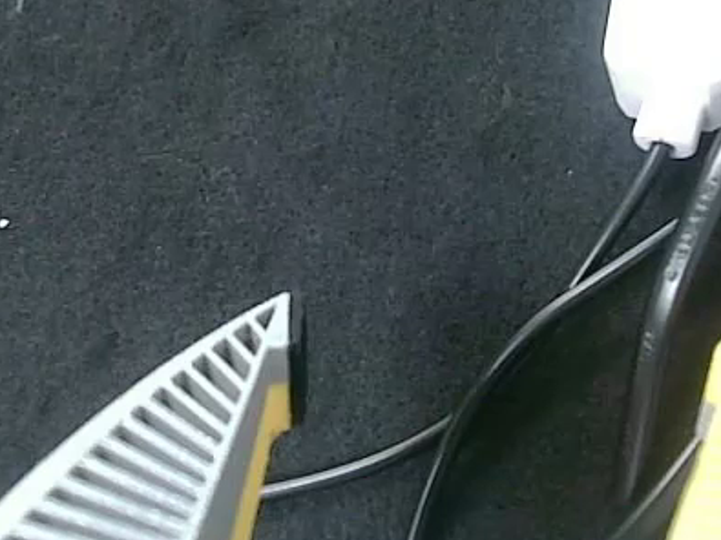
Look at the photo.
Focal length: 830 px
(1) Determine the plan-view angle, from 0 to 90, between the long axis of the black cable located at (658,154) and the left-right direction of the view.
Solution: 57°
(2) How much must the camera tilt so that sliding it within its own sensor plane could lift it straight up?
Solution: 75°
